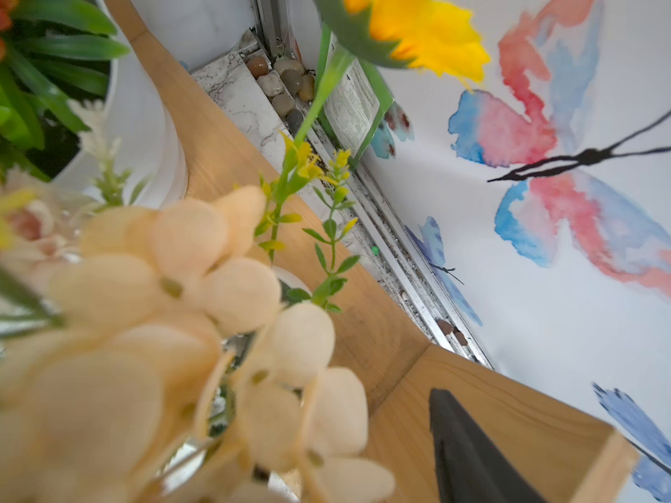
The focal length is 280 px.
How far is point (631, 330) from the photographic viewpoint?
0.507 ft

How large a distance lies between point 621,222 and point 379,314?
0.155 m

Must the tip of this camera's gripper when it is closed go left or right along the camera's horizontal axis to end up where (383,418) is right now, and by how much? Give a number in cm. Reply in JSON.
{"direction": "right", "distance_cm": 3.1}

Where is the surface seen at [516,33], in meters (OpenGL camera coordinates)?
(0.085, 0.095, -0.127)

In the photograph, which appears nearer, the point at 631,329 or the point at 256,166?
the point at 631,329

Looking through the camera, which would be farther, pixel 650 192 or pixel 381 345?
pixel 381 345

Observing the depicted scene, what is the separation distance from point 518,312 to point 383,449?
0.530 feet

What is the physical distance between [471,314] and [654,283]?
207 mm

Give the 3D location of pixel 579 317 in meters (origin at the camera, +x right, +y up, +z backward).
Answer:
(0.165, -0.041, -0.184)

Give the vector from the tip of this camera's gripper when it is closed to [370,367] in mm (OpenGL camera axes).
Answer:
(24, -36, -130)

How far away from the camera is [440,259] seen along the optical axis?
0.323 m

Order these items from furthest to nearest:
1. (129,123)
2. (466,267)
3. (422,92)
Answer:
(466,267) > (422,92) > (129,123)

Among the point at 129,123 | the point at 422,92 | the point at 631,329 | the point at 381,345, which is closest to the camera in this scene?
the point at 129,123

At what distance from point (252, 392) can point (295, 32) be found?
0.397 meters

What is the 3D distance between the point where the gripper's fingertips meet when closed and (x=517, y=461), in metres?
0.072

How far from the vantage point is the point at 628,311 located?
0.494ft

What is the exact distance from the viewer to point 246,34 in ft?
1.138

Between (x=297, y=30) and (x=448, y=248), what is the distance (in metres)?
0.300

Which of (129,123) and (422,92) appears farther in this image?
(422,92)

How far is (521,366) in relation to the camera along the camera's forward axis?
11.42 inches

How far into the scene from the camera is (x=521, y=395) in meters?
0.125

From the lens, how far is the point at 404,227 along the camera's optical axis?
1.183 ft

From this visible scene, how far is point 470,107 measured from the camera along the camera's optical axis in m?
0.173

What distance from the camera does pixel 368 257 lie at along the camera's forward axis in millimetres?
336

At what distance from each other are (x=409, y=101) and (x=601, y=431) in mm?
218

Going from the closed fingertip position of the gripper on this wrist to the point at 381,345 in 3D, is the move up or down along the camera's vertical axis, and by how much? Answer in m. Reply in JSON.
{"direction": "down", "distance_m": 0.021}

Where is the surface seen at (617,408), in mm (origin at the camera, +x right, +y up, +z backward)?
(205, -107, -197)
